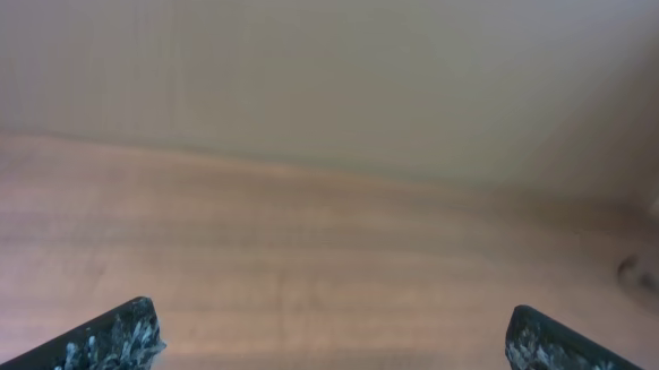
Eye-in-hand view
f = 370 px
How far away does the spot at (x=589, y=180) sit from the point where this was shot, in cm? 81.8 centimeters
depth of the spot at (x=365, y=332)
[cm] 34.0 centimeters
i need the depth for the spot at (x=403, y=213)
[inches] 22.6 inches
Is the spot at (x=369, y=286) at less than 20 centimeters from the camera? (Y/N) N
